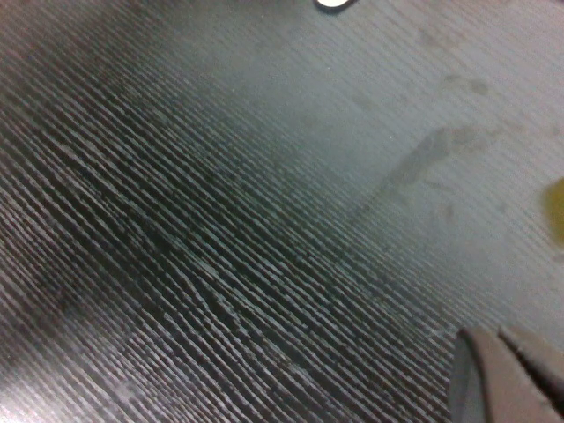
<question>Camera distance of the surface at (204, 134)?</question>
<answer>approximately 285 mm</answer>
<question>how about the surface at (213, 314), is it farther than 370 mm from the camera</question>
<answer>no</answer>
<question>What's the length of the vector from the surface at (204, 134) to the surface at (213, 314)?</question>
<answer>approximately 95 mm</answer>
<question>Estimate the distance that separates the surface at (16, 309) and the surface at (467, 199).</question>
<answer>approximately 237 mm</answer>
<question>How much distance separates the camera from the surface at (464, 137)?</question>
<answer>approximately 294 mm</answer>
<question>Calculate the distance from the surface at (265, 25) to the surface at (463, 263).</question>
<answer>approximately 169 mm</answer>
<question>How far from the camera would you say the surface at (16, 309) is?</question>
<answer>approximately 265 mm</answer>
<question>depth from camera for the surface at (463, 263)</question>
<answer>approximately 280 mm</answer>
